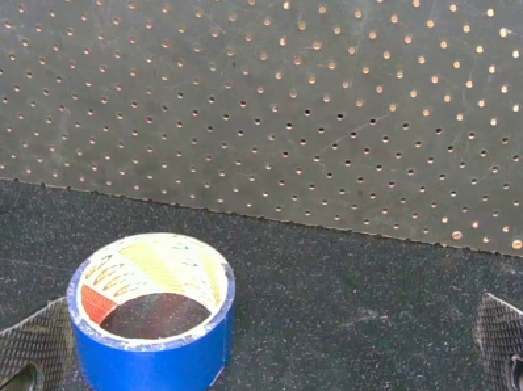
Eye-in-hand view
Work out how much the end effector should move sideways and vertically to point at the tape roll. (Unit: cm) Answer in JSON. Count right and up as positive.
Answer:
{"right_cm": -5.7, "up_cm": -11.6}
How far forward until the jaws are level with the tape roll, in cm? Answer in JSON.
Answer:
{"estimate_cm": 6.8}
